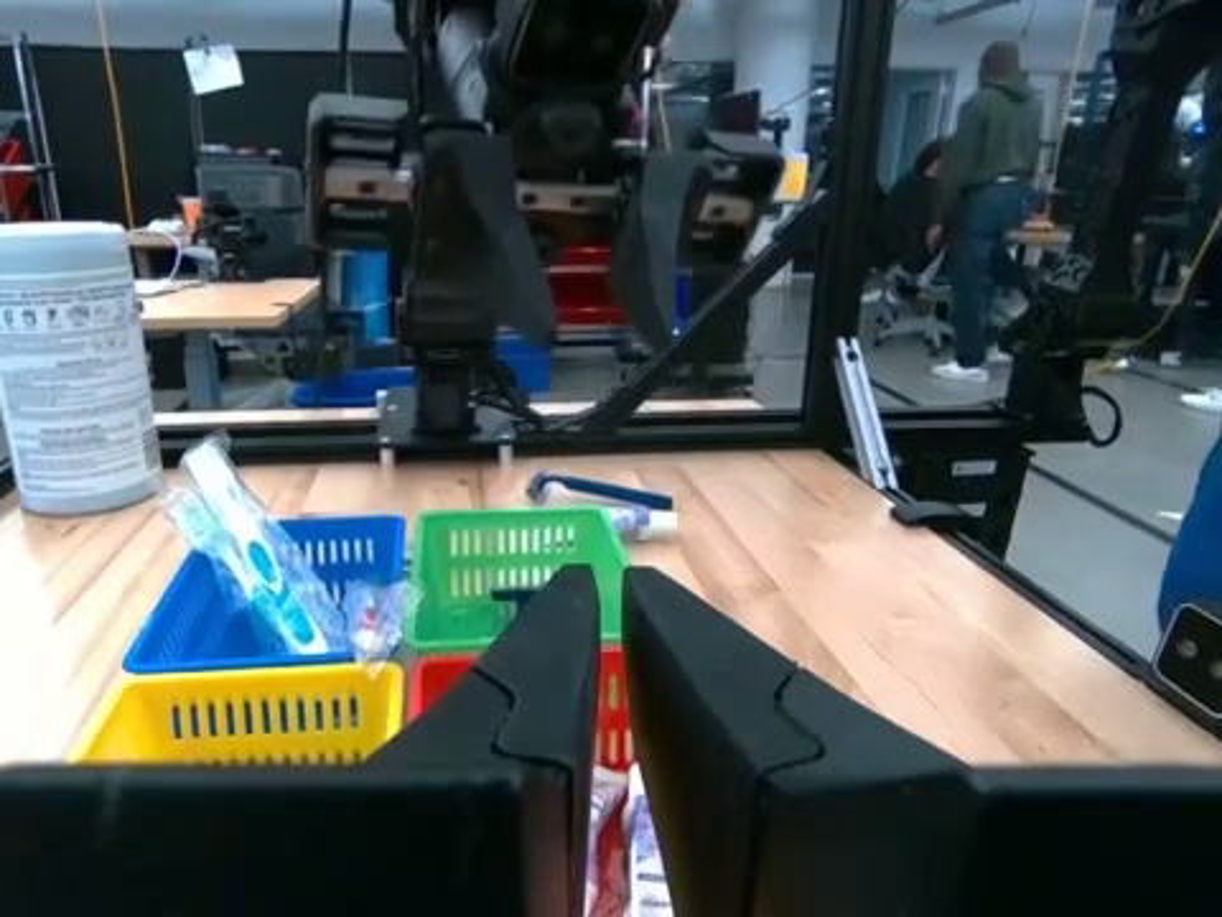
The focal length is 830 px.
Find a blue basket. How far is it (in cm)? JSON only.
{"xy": [182, 627], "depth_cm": 37.9}
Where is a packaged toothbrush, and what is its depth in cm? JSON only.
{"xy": [245, 538], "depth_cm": 42.2}
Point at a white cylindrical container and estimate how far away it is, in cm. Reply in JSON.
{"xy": [72, 360], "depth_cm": 59.5}
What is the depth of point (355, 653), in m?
0.358
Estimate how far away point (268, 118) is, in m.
3.971
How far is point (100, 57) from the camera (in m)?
3.714
